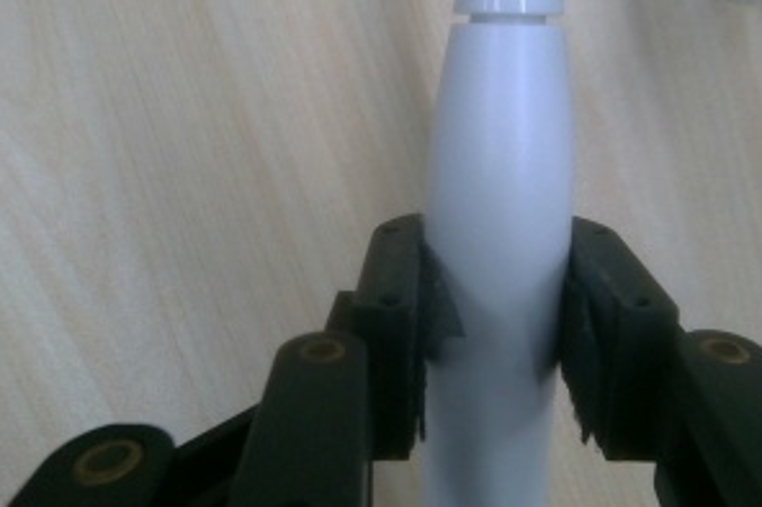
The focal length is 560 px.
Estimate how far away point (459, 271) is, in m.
0.09
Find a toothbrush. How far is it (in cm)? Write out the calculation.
Location: (495, 217)
Endpoints: (425, 218), (569, 224)
Size in pixels = √((569 - 425)² + (224 - 218)²) = 144 px
Actual size ≈ 2.3 cm
Depth = focal length × actual size / size in pixels = 560 × 2.3 / 144 = 8.9 cm
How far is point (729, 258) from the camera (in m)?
0.15
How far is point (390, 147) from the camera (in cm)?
13.6
